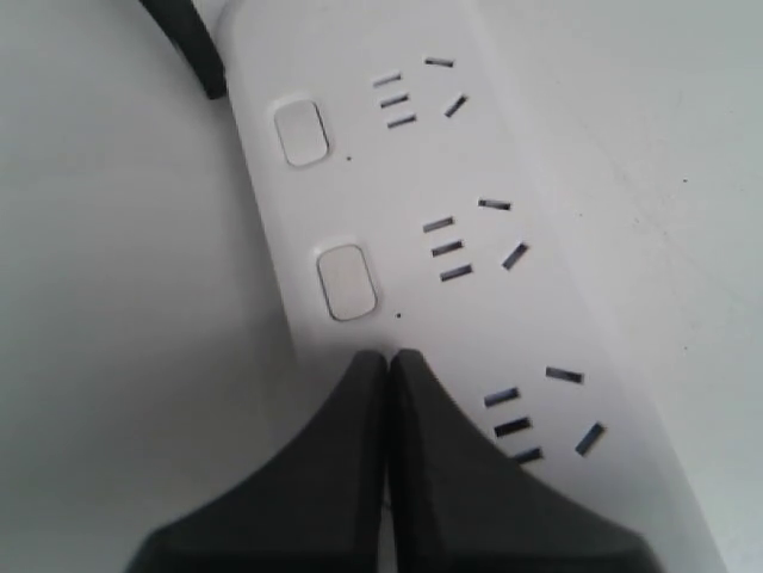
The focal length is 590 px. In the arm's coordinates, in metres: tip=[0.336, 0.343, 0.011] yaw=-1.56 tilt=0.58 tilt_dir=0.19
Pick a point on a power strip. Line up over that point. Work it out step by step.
Power strip: pixel (411, 239)
Going straight down, the gripper lands at: (394, 422)
Offset right in the picture ≈ 0.005 m
Offset up in the picture ≈ 0.041 m
Picture right, in the arm's axes = (cos(yaw), sin(yaw)) = (cos(-1.56), sin(-1.56)) = (0.011, -1.000)
Picture up, in the arm's axes = (-sin(yaw), cos(yaw)) = (1.000, 0.011)
Move = offset right × picture right + offset up × picture up = 0.005 × (0.011, -1.000) + 0.041 × (1.000, 0.011) = (0.041, -0.005) m
New position = tip + move = (0.336, 0.343) + (0.041, -0.005) = (0.377, 0.338) m
Length of the move = √(0.041² + (-0.005)²) = 0.041 m
Lined up before moving (within 0.02 m)? 0.041 ≥ 0.02, so no
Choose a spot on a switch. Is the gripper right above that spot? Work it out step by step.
Switch: pixel (298, 119)
Going straight down, the gripper lands at: (394, 422)
Offset right in the picture ≈ -0.023 m
Offset up in the picture ≈ 0.072 m
Picture right, in the arm's axes = (cos(yaw), sin(yaw)) = (cos(-1.56), sin(-1.56)) = (0.011, -1.000)
Picture up, in the arm's axes = (-sin(yaw), cos(yaw)) = (1.000, 0.011)
Move = offset right × picture right + offset up × picture up = -0.023 × (0.011, -1.000) + 0.072 × (1.000, 0.011) = (0.072, 0.024) m
New position = tip + move = (0.336, 0.343) + (0.072, 0.024) = (0.408, 0.367) m
Length of the move = √(0.072² + 0.024²) = 0.076 m
Lined up (within 0.02 m)? 0.076 ≥ 0.02, so no
